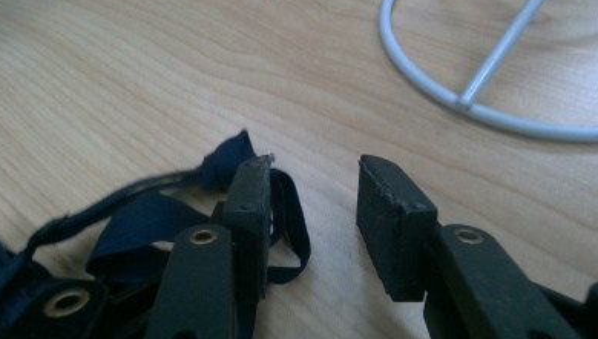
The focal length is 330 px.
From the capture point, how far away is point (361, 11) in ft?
0.564

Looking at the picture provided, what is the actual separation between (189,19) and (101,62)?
0.052 metres

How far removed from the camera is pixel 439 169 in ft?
0.398

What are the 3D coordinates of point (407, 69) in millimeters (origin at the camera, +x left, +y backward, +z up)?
(-46, -143, 42)

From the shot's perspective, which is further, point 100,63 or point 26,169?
point 100,63

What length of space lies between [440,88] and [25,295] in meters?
0.154

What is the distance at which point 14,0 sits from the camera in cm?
21.8

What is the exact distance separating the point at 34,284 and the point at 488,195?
0.144m

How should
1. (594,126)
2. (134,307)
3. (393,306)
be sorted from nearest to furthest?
(134,307)
(393,306)
(594,126)

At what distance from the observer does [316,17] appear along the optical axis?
0.173 m

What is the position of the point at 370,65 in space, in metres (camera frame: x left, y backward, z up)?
(-0.032, -0.152, 0.047)

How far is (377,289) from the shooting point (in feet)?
0.337

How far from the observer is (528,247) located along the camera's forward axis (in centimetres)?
10.5

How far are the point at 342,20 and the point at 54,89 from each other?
0.152 metres

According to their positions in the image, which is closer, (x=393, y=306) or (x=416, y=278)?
(x=416, y=278)

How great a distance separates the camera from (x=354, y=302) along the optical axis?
0.101 m

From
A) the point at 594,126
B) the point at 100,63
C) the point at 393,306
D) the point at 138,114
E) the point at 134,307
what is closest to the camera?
the point at 134,307

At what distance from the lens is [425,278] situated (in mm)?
75

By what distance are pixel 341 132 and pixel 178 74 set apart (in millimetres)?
87

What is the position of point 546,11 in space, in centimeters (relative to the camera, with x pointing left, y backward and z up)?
(-11.6, -15.8, 7.4)

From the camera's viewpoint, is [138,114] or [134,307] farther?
[138,114]

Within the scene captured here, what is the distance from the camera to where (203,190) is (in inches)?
4.44

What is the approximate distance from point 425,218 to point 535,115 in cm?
9.1
